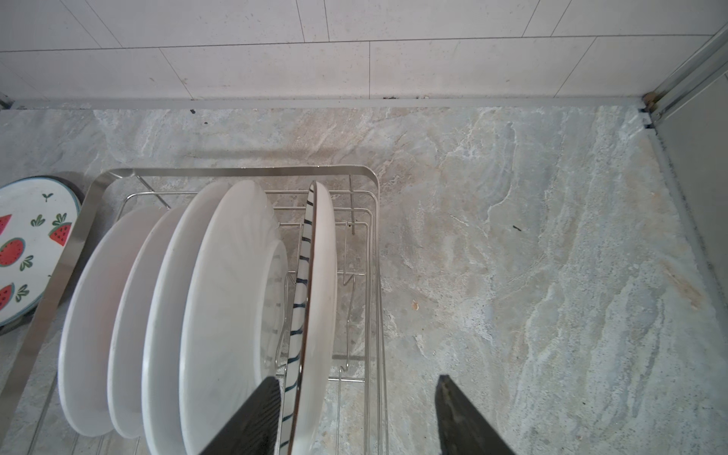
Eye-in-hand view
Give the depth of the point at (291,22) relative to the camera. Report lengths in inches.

Around 13.9 inches

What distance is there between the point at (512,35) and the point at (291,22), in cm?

Around 30.6 centimeters

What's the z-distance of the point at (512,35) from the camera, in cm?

Around 35.3 centimeters

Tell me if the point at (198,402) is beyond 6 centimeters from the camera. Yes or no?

Yes

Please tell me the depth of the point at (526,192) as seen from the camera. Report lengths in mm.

Around 360 millimeters

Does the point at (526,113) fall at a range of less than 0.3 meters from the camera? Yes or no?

No

